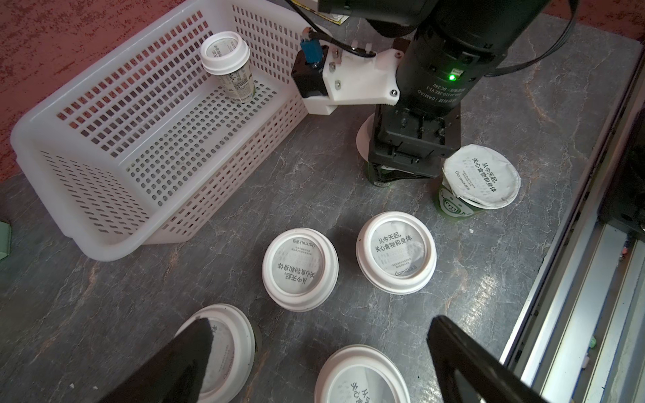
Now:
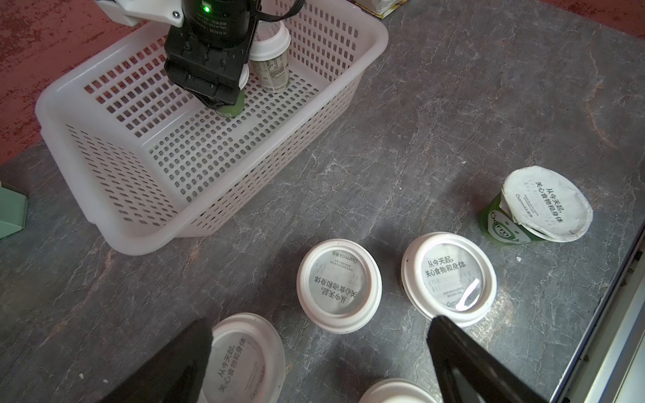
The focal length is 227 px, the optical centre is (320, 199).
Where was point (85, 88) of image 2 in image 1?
[57, 115]
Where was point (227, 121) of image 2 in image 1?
[198, 133]
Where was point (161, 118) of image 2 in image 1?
[135, 137]
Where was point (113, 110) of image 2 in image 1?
[87, 133]
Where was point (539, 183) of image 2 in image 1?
[476, 159]
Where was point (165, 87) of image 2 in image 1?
[136, 107]
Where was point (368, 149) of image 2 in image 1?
[331, 146]
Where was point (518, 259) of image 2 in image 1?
[471, 231]
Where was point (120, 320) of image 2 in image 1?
[106, 329]
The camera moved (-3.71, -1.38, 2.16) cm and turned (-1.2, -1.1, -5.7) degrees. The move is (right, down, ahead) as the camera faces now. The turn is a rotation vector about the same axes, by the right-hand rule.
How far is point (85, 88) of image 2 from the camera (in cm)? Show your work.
Match in image 1: (57, 115)
Lens distortion: small
Corrected for the turn = (57, 115) rotated by (1.2, 1.1, 5.7) degrees = (74, 86)
Parallax in x = 74 - 85 = -11 px
Pixels from centre = 74 - 320 = -246 px
Depth = (focal length * move right - pixels from centre * move ahead) / parallax = (227 * (-3.71) - (-246) * 2.16) / (-11) = (-842.17 - (-531.36)) / (-11) = -310.81 / (-11) = 28.3 cm
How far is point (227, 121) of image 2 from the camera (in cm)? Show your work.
Match in image 1: (198, 133)
Lens distortion: small
Corrected for the turn = (198, 133) rotated by (1.2, 1.1, 5.7) degrees = (210, 117)
Parallax in x = 210 - 227 = -17 px
Pixels from centre = 210 - 320 = -110 px
Depth = (focal length * move right - pixels from centre * move ahead) / parallax = (227 * (-3.71) - (-110) * 2.16) / (-17) = (-842.17 - (-237.6)) / (-17) = -604.57 / (-17) = 35.6 cm
